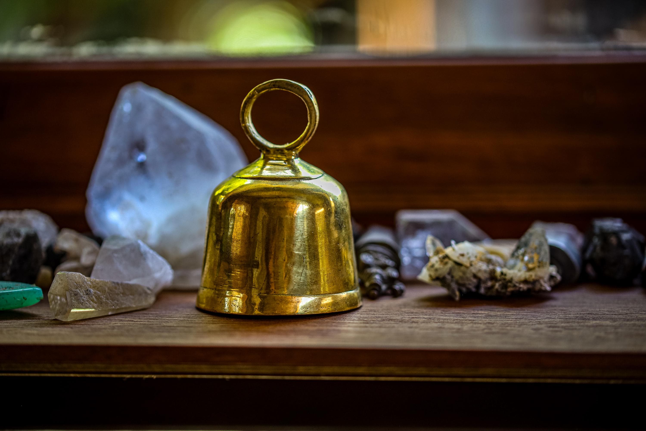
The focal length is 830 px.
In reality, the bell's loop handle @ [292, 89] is 3 centimetres wide.
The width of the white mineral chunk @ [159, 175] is 7 centimetres.
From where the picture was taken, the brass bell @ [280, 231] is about 28 centimetres away.
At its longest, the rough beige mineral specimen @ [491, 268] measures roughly 5 centimetres.
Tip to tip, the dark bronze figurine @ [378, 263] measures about 3 centimetres.
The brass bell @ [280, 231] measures 5 centimetres across.
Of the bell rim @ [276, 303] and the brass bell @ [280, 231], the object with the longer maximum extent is the brass bell.
